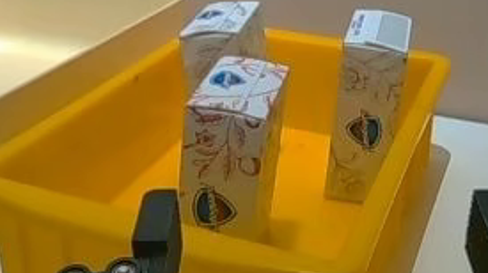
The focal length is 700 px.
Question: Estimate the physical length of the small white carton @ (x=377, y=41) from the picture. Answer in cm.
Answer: In real life, the small white carton @ (x=377, y=41) is about 11.1 centimeters long.

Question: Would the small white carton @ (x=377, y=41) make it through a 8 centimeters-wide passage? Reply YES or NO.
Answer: YES.

